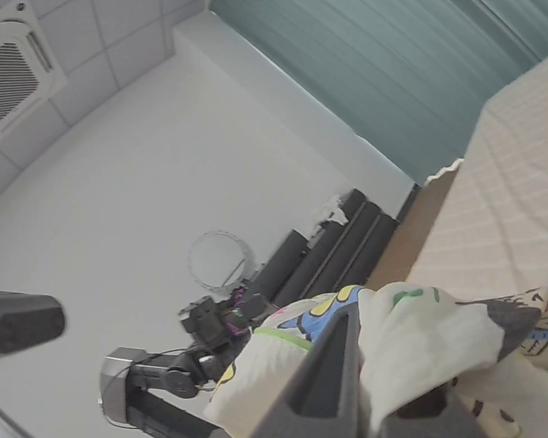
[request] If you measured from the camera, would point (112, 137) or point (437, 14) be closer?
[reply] Point (437, 14) sits closer.
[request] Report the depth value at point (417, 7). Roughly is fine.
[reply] It's roughly 1.3 meters from the lens.
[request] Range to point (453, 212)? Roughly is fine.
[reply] Roughly 0.9 meters from the viewpoint.
